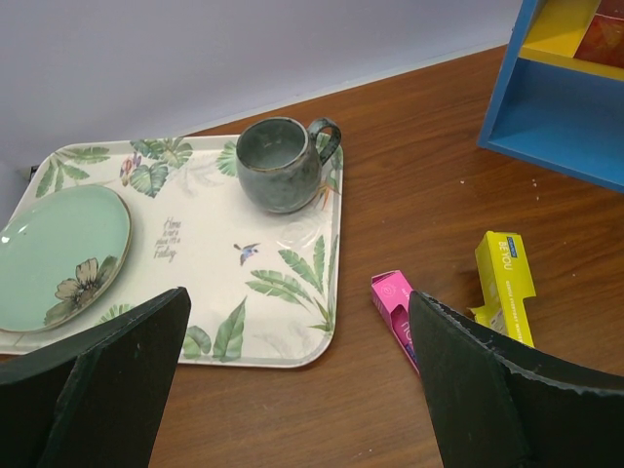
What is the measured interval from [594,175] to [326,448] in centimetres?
41.6

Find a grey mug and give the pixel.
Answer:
(283,161)

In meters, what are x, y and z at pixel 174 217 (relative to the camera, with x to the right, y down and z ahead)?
(-0.184, -0.024, 0.484)

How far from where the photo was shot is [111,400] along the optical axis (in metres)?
0.092

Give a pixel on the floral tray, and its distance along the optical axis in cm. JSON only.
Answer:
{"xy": [195, 244], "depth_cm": 45.9}

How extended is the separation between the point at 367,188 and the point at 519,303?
0.752ft

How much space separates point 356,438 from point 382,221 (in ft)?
0.759

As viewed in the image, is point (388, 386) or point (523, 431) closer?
point (523, 431)

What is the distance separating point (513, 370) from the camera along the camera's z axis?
74 millimetres

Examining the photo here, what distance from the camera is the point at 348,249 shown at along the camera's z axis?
437 millimetres

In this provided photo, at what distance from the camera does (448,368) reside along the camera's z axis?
10.5 cm

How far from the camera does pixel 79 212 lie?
19.46 inches

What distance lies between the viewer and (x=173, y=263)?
1.475 feet

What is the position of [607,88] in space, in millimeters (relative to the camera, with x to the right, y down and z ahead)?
(379, -195, 492)

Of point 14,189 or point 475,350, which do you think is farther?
point 14,189

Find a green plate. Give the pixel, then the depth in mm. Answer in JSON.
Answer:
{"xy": [58, 249], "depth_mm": 473}

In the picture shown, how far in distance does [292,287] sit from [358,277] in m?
0.072

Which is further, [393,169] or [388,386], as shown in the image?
[393,169]

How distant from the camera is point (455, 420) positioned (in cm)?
10.0

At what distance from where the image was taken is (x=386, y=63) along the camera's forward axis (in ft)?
1.916
